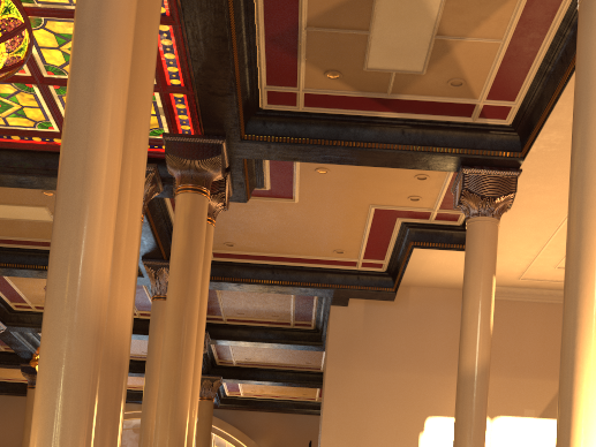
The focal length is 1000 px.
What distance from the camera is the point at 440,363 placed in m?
16.5

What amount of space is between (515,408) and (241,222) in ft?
18.0

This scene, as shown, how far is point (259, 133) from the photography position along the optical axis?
36.6ft

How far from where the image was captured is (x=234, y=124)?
10804 millimetres

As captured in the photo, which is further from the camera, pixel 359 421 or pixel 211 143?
pixel 359 421

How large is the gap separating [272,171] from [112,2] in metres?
6.42

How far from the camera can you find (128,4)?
6.34 meters

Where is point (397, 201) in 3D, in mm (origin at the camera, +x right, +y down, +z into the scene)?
(1242, -261, 13220)

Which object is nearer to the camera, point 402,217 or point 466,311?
point 466,311

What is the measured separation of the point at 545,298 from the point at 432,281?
1879mm

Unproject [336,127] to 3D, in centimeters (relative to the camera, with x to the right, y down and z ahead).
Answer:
(38, -97, 1116)

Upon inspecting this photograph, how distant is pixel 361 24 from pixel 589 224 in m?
3.54

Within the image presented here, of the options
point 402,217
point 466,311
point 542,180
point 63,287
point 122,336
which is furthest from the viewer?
point 402,217

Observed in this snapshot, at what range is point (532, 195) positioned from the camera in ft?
42.9

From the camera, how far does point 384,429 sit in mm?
16076

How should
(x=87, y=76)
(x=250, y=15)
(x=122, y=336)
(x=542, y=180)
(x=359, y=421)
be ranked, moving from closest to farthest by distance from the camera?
1. (x=87, y=76)
2. (x=122, y=336)
3. (x=250, y=15)
4. (x=542, y=180)
5. (x=359, y=421)

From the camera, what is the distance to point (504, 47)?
31.7 ft

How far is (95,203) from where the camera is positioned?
5860mm

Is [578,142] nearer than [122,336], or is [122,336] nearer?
[122,336]

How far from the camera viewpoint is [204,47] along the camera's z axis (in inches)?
371

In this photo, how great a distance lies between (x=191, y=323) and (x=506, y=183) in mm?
3700

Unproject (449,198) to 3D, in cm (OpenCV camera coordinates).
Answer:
(187, -29, 1304)

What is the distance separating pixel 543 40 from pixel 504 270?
6753 millimetres
